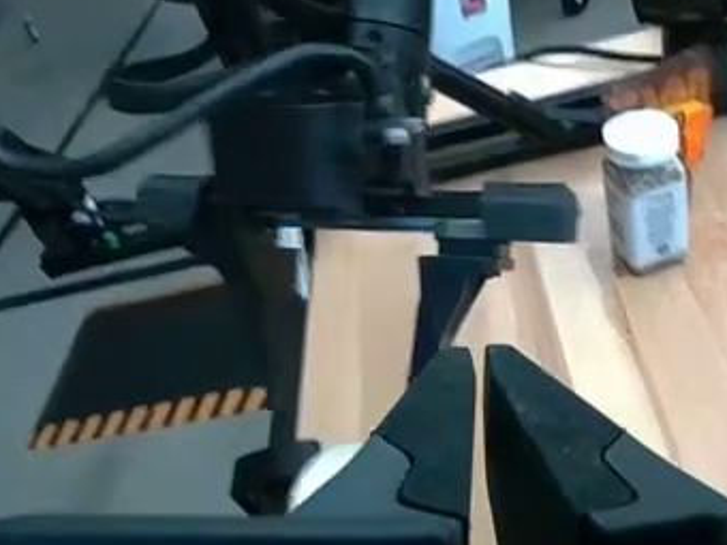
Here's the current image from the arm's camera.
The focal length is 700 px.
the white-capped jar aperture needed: 5.0cm
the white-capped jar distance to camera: 43.0cm
